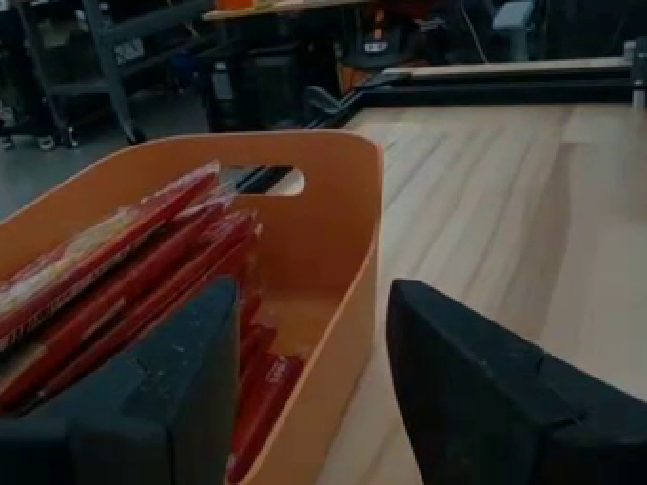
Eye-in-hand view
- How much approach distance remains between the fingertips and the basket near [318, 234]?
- 10.6 in
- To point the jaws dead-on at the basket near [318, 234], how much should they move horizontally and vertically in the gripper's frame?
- right 0.9 in and down 3.9 in
